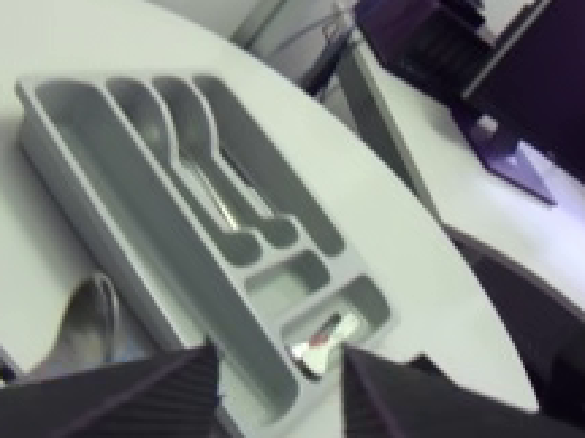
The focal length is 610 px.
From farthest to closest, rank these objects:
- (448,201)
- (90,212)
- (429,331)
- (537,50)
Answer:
(537,50) → (448,201) → (429,331) → (90,212)

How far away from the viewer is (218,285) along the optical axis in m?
0.503

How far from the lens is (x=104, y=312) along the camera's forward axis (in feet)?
0.657

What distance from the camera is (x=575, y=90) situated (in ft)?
4.131

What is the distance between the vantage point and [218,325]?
50.8 centimetres

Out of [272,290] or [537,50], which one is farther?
[537,50]

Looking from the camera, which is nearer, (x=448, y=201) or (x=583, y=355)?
(x=583, y=355)

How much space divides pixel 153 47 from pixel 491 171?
87.4 centimetres

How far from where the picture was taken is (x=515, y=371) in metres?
0.798

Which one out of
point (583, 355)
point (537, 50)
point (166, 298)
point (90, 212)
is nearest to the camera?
point (583, 355)

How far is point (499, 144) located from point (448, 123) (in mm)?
170

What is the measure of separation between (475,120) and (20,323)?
132.5 cm

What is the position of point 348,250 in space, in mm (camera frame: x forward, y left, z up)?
(649, -59, -33)

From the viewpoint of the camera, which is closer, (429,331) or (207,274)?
(207,274)

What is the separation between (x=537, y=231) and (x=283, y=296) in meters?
0.906

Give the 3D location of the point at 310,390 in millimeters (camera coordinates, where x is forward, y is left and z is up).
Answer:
(486, -14, -140)

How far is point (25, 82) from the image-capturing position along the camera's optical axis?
0.472 meters

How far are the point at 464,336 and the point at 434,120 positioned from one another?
0.701m

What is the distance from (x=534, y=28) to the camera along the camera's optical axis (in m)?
1.116

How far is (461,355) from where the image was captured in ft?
2.437

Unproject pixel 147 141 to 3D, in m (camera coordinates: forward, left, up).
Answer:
(0.597, 0.145, 0.076)

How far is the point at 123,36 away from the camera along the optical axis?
737 millimetres

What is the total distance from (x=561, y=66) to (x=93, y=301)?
4.069 ft
